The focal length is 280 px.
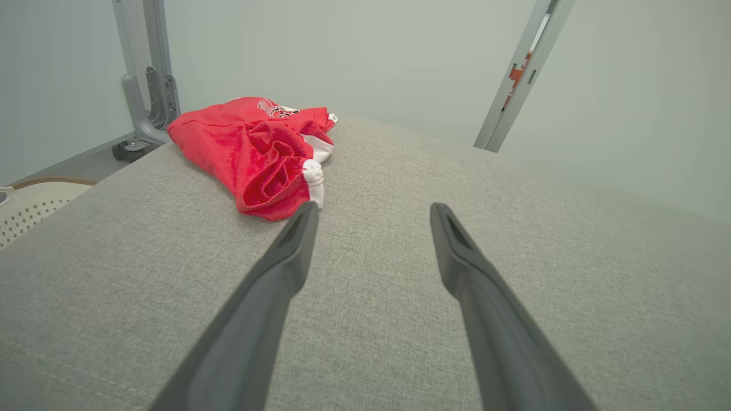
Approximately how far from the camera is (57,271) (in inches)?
7.31

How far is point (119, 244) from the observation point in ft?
0.684

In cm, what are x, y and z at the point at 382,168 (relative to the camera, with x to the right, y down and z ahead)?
(2.3, -3.5, 35.7)

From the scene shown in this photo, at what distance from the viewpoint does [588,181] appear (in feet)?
2.664

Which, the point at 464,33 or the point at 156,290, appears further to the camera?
the point at 464,33

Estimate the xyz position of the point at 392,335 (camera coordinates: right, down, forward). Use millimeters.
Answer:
(20, 99, 195)

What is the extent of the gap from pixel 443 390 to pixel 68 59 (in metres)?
0.993

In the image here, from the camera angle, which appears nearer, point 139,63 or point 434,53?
point 434,53

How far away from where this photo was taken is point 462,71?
2.383 feet

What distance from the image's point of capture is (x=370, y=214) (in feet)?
0.914

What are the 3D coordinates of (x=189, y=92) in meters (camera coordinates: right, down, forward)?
(-0.575, -0.342, 0.901)

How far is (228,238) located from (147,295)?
0.066 meters

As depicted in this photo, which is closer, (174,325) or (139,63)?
(174,325)

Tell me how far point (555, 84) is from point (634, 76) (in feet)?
0.609

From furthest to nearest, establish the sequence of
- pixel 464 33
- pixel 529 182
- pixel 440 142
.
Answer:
pixel 464 33 → pixel 440 142 → pixel 529 182

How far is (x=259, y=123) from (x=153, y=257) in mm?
165

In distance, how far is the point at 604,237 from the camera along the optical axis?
0.326 meters

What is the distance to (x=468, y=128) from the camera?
80.1 cm

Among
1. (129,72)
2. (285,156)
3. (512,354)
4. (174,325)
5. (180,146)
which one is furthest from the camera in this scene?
(129,72)

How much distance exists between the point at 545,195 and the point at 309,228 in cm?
40.1

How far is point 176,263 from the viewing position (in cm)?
20.5

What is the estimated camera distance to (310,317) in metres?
0.194

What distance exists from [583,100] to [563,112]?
0.051 m
